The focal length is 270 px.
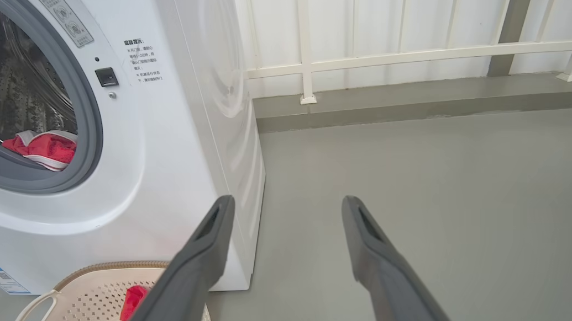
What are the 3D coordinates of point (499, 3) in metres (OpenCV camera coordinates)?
(0.887, -0.655, 1.163)

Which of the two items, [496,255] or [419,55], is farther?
[419,55]

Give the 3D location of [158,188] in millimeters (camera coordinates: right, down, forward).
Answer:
(-196, 43, 406)

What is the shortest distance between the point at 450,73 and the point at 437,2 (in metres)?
0.36

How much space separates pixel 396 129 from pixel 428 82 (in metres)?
0.42

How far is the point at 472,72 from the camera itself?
4.515ft

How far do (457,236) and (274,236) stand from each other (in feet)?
1.48

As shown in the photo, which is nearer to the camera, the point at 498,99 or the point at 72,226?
the point at 72,226

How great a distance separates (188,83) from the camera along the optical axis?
0.35 metres

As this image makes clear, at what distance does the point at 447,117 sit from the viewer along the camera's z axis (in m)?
1.17

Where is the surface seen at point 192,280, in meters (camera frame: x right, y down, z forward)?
(-0.025, 0.032, 0.069)

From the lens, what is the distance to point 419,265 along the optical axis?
58.7cm

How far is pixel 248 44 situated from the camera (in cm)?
128.7

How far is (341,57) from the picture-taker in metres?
1.31

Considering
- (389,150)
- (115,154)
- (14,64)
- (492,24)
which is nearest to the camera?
(115,154)

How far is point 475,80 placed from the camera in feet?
4.35

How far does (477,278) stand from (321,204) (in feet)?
1.33

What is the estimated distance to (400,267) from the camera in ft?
0.24

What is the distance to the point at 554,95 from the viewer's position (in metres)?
1.11

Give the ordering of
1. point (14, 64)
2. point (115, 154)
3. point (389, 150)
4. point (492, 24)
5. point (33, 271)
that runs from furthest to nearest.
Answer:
point (492, 24), point (389, 150), point (14, 64), point (33, 271), point (115, 154)

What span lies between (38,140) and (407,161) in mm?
984

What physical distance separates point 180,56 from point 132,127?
0.12 m

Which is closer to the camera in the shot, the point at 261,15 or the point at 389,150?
the point at 389,150
